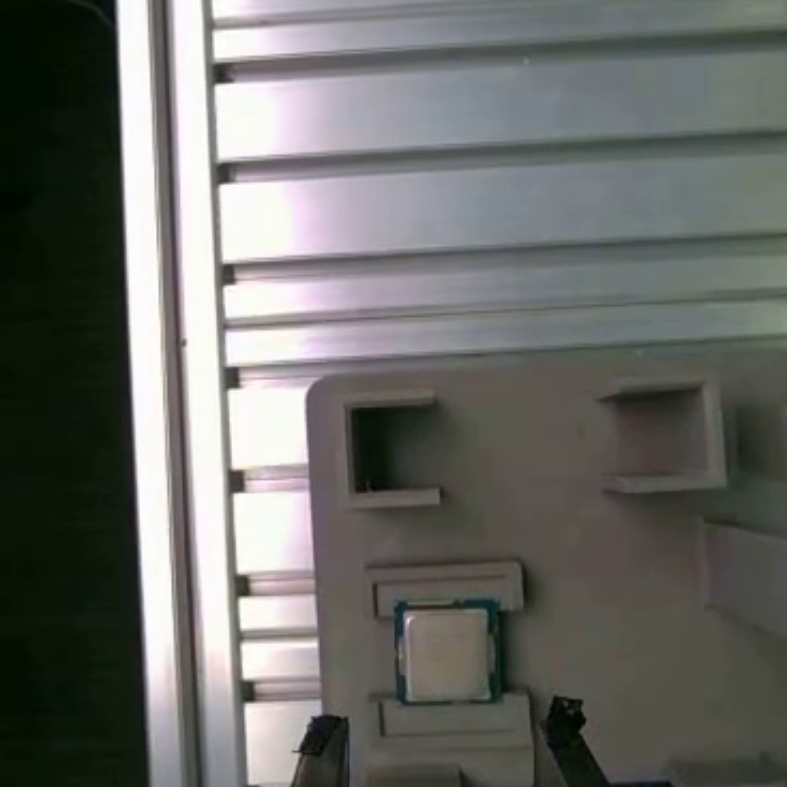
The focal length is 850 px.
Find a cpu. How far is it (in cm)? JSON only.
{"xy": [444, 650], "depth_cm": 30.3}
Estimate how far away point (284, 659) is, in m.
0.326
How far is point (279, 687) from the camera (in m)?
0.326
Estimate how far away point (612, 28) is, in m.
0.330
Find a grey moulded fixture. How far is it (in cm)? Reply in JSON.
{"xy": [629, 582], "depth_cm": 31.6}
